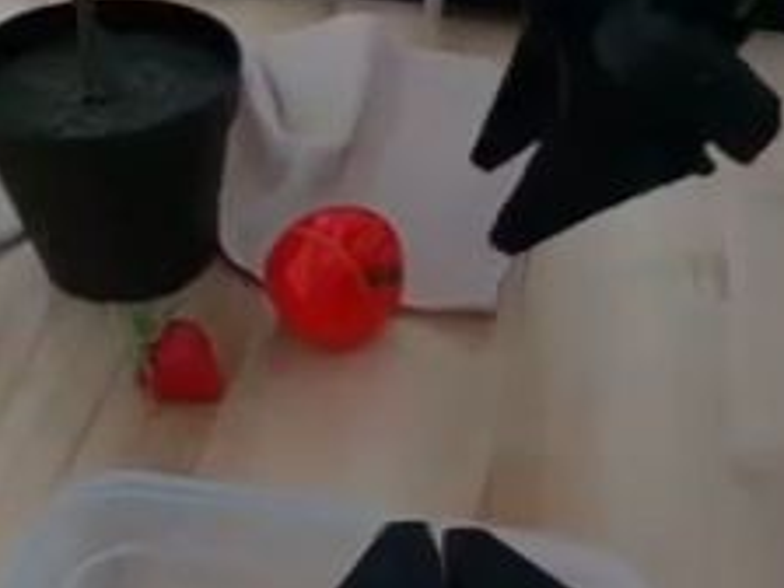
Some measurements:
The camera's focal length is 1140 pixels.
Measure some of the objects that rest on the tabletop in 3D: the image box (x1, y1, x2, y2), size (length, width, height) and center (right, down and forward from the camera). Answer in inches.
- red strawberry: [140, 318, 228, 402]; [1.2, 0.8, 1.0]; [-3.4, 1.2, 18.1] in

